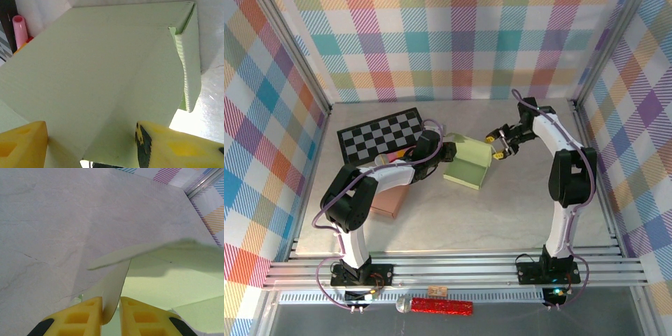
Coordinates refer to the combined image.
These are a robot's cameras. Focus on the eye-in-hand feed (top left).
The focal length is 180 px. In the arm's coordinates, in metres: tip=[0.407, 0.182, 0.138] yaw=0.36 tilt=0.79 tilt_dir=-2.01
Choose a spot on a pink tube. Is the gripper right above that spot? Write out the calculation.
Pink tube: pixel (19, 28)
Spot straight below the gripper: (91, 129)
Gap right in the picture ≈ -0.251 m
Gap up in the picture ≈ -0.163 m (measured in the arm's xy plane; from this camera angle, the point appears above the landing spot)
Picture right, in the arm's axes = (cos(yaw), sin(yaw)) = (cos(0.36), sin(0.36)) = (0.936, 0.352)
Picture up, in the arm's axes = (-sin(yaw), cos(yaw)) = (-0.352, 0.936)
Move = gap right × picture right + gap up × picture up = -0.251 × (0.936, 0.352) + (-0.163) × (-0.352, 0.936) = (-0.178, -0.241) m
Target = tip + move = (0.407, 0.182) + (-0.178, -0.241) = (0.229, -0.059) m
Length of the move = √((-0.178)² + (-0.241)²) = 0.300 m
Lined up (within 0.02 m)? 0.300 ≥ 0.02, so no
